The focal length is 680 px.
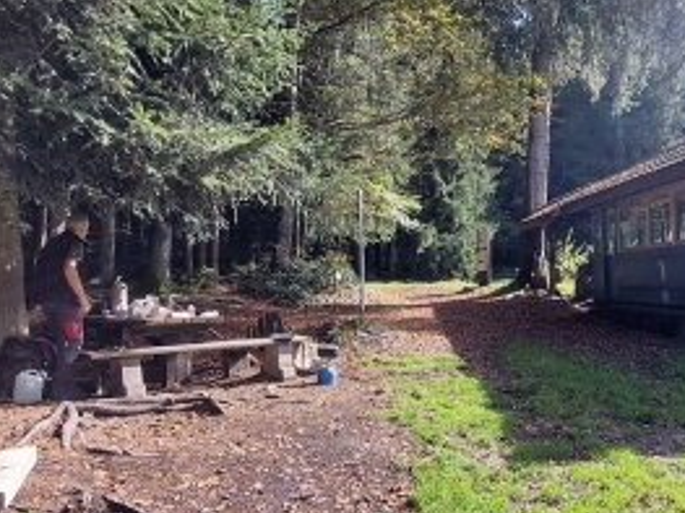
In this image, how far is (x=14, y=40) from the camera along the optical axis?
260 inches

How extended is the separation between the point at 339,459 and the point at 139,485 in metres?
1.36

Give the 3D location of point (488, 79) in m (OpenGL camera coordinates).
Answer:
(2.76, 3.23, -12.43)

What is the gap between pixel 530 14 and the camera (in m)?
15.9

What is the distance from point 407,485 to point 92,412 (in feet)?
10.7

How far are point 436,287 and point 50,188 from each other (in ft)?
48.8

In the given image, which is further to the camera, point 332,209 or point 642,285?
point 332,209

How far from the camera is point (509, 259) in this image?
31.2 metres

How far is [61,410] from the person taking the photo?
6.19 metres

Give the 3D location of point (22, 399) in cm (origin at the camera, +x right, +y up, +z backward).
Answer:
(-283, -135, -686)

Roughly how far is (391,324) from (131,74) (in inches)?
248

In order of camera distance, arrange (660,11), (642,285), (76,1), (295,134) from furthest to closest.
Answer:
(660,11), (642,285), (295,134), (76,1)

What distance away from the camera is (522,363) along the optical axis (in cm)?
837

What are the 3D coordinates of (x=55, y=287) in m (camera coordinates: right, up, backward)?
(-2.68, -0.35, -7.32)

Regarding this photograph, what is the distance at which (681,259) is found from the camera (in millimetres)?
9706

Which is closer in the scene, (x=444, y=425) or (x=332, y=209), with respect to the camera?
(x=444, y=425)

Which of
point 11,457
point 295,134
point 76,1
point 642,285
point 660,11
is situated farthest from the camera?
point 660,11

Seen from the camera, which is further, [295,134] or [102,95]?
[295,134]

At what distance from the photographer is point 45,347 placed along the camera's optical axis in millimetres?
7414

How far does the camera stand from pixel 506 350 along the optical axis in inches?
369

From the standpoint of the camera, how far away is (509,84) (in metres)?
12.4

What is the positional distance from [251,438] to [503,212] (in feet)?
91.7

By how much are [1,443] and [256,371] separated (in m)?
3.34
